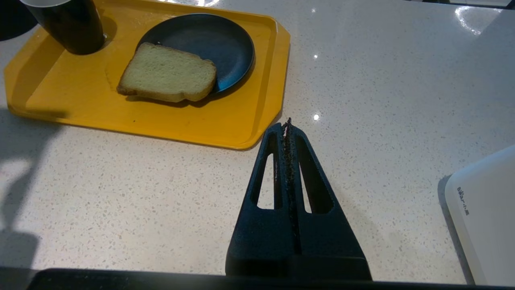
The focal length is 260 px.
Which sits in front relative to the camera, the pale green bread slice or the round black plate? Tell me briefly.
The pale green bread slice, by the look of it.
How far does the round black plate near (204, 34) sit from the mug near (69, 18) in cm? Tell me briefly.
Roughly 20.9 cm.
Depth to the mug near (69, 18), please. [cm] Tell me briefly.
39.8 cm.
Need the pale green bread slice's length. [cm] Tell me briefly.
Estimated 13.8 cm.
